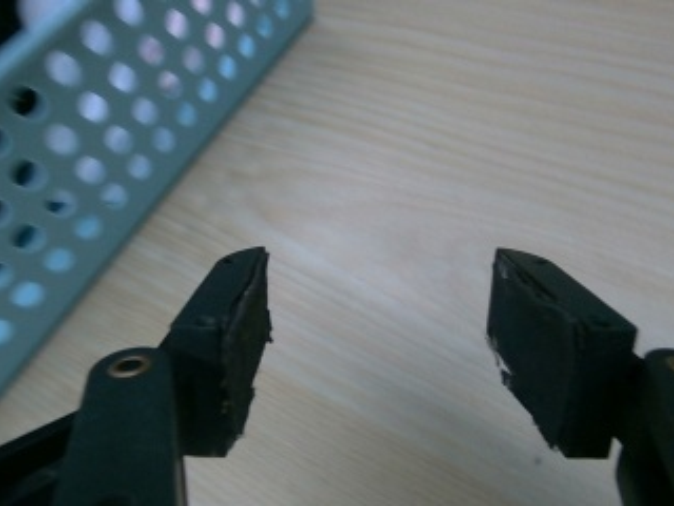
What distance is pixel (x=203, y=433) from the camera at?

Approximately 7.3 centimeters.

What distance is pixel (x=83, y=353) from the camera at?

Approximately 16.8 centimeters.

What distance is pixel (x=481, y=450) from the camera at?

Approximately 13.5 centimeters.

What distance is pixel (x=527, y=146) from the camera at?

Approximately 18.5 centimeters.

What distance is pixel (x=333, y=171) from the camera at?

Approximately 19.3 centimeters.

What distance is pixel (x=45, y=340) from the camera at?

Approximately 17.2 centimeters.

